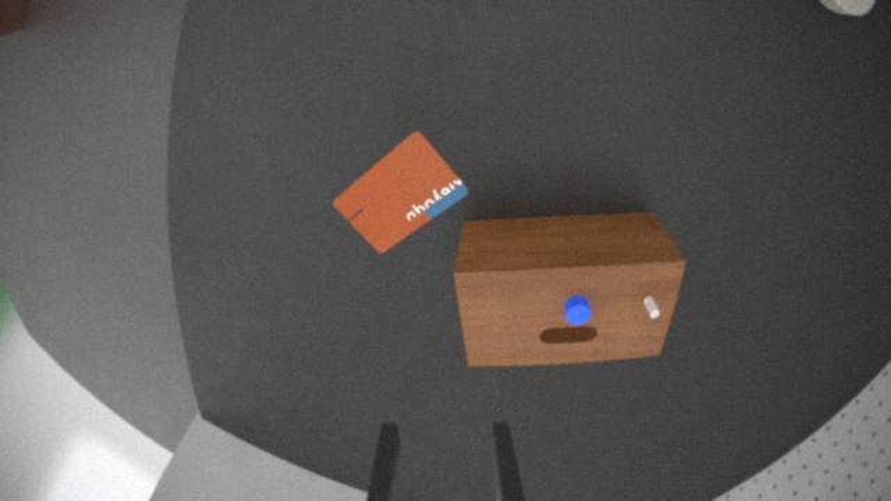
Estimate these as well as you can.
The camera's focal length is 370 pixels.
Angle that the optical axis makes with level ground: 57 degrees
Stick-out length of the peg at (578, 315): 1 centimeter
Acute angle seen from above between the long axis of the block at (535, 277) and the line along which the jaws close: 8 degrees
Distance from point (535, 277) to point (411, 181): 11 centimeters
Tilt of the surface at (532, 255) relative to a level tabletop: 90 degrees
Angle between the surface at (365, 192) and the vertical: 90 degrees
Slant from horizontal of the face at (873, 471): 90 degrees
